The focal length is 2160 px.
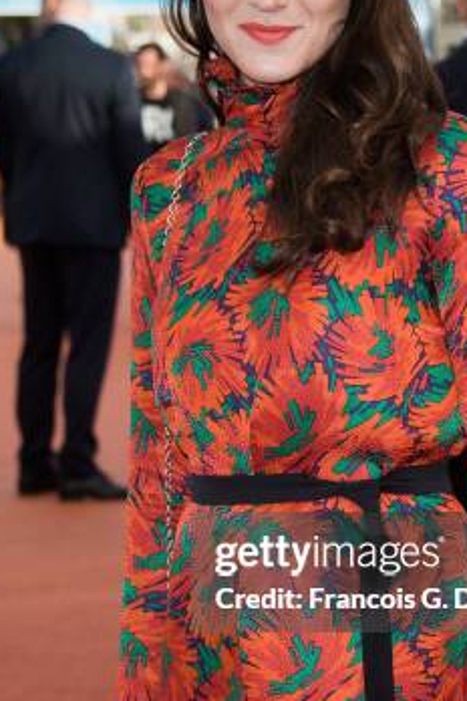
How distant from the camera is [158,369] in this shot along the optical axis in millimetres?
2354

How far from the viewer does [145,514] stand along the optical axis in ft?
7.89

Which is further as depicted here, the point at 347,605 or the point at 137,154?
the point at 137,154

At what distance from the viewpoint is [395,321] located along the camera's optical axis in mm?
2198

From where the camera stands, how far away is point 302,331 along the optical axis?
221 cm

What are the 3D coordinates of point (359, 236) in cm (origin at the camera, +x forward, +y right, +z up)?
(218, 13, 11)

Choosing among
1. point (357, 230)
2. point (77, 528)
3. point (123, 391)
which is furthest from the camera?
point (123, 391)

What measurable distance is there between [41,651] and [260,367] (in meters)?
4.63

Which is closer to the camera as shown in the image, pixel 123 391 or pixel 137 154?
pixel 137 154

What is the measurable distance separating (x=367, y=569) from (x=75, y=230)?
260 inches

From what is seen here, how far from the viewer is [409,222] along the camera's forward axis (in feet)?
7.21

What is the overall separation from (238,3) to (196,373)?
0.42 meters

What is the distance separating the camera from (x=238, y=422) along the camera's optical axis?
2.23m

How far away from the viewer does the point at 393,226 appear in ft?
7.19

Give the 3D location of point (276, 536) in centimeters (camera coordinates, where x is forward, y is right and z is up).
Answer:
(222, 4, -19)

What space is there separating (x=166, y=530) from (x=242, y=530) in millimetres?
185

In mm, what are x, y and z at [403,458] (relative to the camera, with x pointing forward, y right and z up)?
(2226, 175, -111)

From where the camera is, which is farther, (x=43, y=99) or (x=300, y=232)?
(x=43, y=99)

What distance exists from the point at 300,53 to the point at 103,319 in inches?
261

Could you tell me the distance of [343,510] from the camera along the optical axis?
220 centimetres

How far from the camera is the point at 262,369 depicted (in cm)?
222

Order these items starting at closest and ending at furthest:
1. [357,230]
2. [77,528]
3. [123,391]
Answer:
[357,230] → [77,528] → [123,391]

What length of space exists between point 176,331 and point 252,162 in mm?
201
